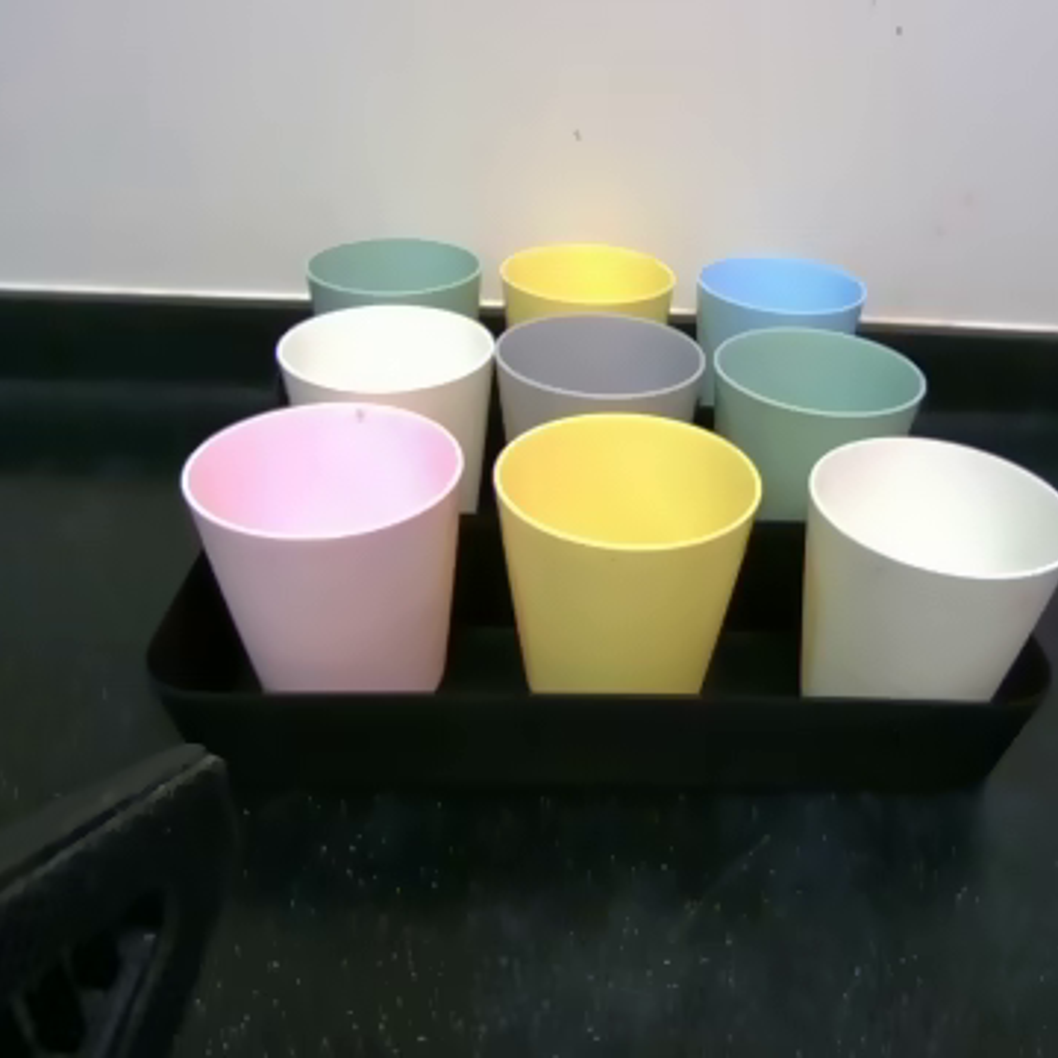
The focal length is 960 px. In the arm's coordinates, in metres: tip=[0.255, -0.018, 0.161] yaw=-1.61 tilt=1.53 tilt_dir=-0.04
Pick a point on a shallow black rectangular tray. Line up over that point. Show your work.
Shallow black rectangular tray: at (595, 730)
Where the gripper would land: below the picture
Error right in the picture ~ -0.013 m
Error up in the picture ~ 0.139 m
Picture right, in the arm's axes = (cos(yaw), sin(yaw)) = (cos(-1.61), sin(-1.61)) = (-0.039, -0.999)
Picture up, in the arm's axes = (-sin(yaw), cos(yaw)) = (0.999, -0.039)
Move = error right * picture right + error up * picture up = -0.013 * (-0.039, -0.999) + 0.139 * (0.999, -0.039) = (0.139, 0.008) m
New position = tip + move = (0.255, -0.018) + (0.139, 0.008) = (0.394, -0.010) m
Length of the move = sqrt(0.139**2 + 0.008**2) = 0.139 m
Lined up before the move (within 0.02 m)? 0.139 >= 0.02, so no
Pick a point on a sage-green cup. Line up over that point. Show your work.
Sage-green cup: at (818, 383)
Where the gripper would land: below the picture
Error right in the picture ~ 0.055 m
Error up in the picture ~ 0.283 m
Picture right, in the arm's axes = (cos(yaw), sin(yaw)) = (cos(-1.61), sin(-1.61)) = (-0.039, -0.999)
Picture up, in the arm's axes = (-sin(yaw), cos(yaw)) = (0.999, -0.039)
Move = error right * picture right + error up * picture up = 0.055 * (-0.039, -0.999) + 0.283 * (0.999, -0.039) = (0.281, -0.066) m
New position = tip + move = (0.255, -0.018) + (0.281, -0.066) = (0.536, -0.084) m
Length of the move = sqrt(0.281**2 + (-0.066)**2) = 0.289 m
Lined up before the move (within 0.02 m)? 0.289 >= 0.02, so no
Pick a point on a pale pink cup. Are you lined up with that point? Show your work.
Pale pink cup: at (327, 545)
Where the gripper would land: below the picture
Error right in the picture ~ -0.082 m
Error up in the picture ~ 0.132 m
Picture right, in the arm's axes = (cos(yaw), sin(yaw)) = (cos(-1.61), sin(-1.61)) = (-0.039, -0.999)
Picture up, in the arm's axes = (-sin(yaw), cos(yaw)) = (0.999, -0.039)
Move = error right * picture right + error up * picture up = -0.082 * (-0.039, -0.999) + 0.132 * (0.999, -0.039) = (0.135, 0.077) m
New position = tip + move = (0.255, -0.018) + (0.135, 0.077) = (0.390, 0.059) m
Length of the move = sqrt(0.135**2 + 0.077**2) = 0.155 m
Lined up (within 0.02 m)? 0.155 >= 0.02, so no
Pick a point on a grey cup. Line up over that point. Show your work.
Grey cup: at (595, 371)
Where the gripper would land: below the picture
Error right in the picture ~ -0.031 m
Error up in the picture ~ 0.283 m
Picture right, in the arm's axes = (cos(yaw), sin(yaw)) = (cos(-1.61), sin(-1.61)) = (-0.039, -0.999)
Picture up, in the arm's axes = (-sin(yaw), cos(yaw)) = (0.999, -0.039)
Move = error right * picture right + error up * picture up = -0.031 * (-0.039, -0.999) + 0.283 * (0.999, -0.039) = (0.284, 0.020) m
New position = tip + move = (0.255, -0.018) + (0.284, 0.020) = (0.539, 0.002) m
Length of the move = sqrt(0.284**2 + 0.020**2) = 0.285 m
Lined up before the move (within 0.02 m)? 0.285 >= 0.02, so no
